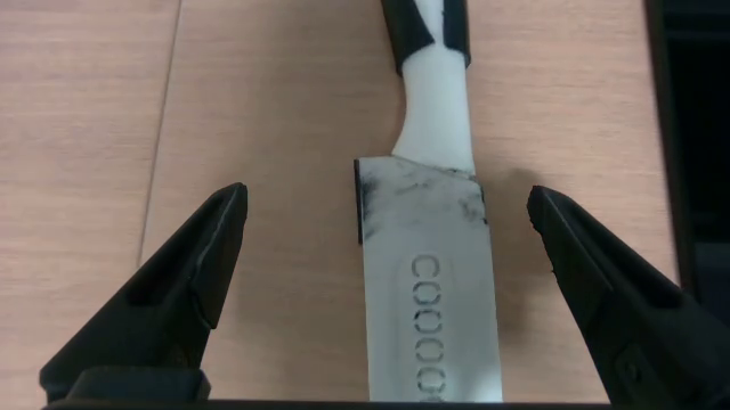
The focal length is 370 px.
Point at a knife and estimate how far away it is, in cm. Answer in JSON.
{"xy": [422, 215], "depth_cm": 11.7}
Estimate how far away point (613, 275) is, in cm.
8.3
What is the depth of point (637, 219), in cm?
12.9
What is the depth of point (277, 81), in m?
0.147
